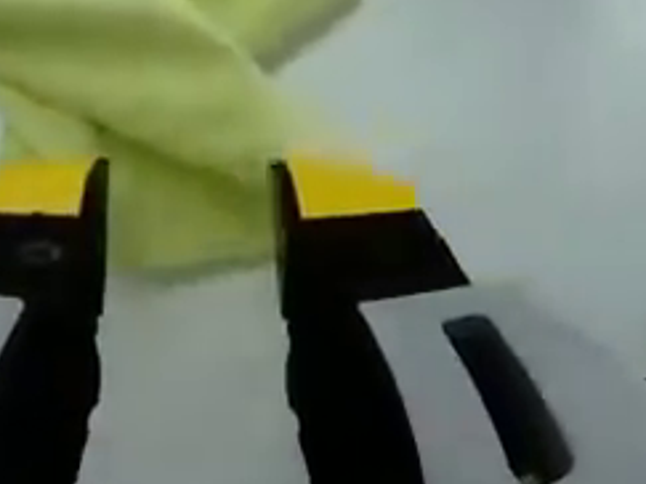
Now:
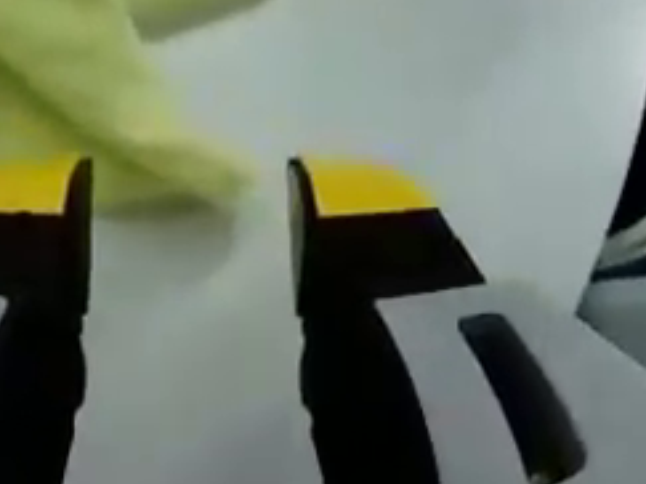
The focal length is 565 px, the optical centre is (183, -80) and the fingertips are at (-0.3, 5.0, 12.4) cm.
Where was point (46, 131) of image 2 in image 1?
[199, 195]
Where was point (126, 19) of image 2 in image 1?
[249, 64]
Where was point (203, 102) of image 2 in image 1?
[337, 122]
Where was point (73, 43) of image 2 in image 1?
[209, 106]
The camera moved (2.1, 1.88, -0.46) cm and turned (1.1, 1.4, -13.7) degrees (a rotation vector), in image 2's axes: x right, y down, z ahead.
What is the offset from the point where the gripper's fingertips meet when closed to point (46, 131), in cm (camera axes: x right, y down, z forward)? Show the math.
Match in image 1: (199, 195)
Lens distortion: too large to triangulate
Depth by eye ≈ 14.2 cm
Right of the camera ≈ -3.7 cm
Down from the camera ≈ 5.7 cm
From the fingertips = (right, down, depth) - fingertips = (-3.7, 5.7, 14.2) - (-0.3, 5.0, 12.4) = (-3.4, 0.7, 1.8) cm
Would the fingertips close on that exact spot? no
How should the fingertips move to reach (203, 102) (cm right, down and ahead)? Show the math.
Match in image 1: (337, 122)
Lens distortion: too large to triangulate
Depth by eye ≈ 16.7 cm
Right of the camera ≈ 0.6 cm
Down from the camera ≈ 5.6 cm
From the fingertips = (right, down, depth) - fingertips = (0.6, 5.6, 16.7) - (-0.3, 5.0, 12.4) = (0.9, 0.6, 4.3) cm
Would the fingertips close on that exact spot? no
